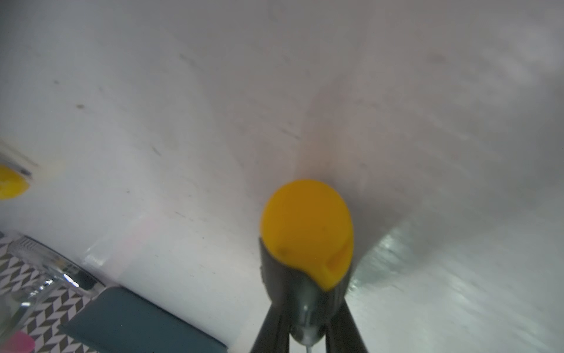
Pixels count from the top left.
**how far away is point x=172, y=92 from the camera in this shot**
Around 54 mm.

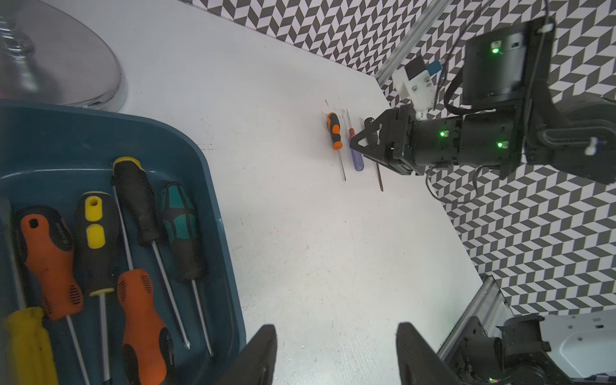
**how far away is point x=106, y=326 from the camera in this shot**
Around 177 mm.

